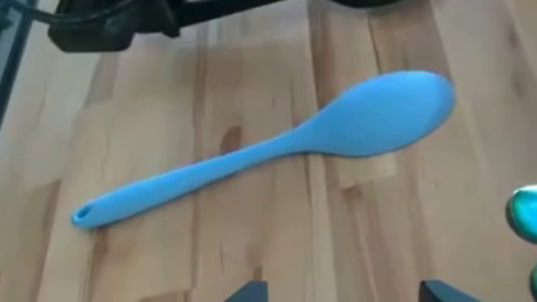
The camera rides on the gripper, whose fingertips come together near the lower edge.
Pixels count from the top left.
gap fingertips the blue handle @ (x=147, y=192):
266 mm.
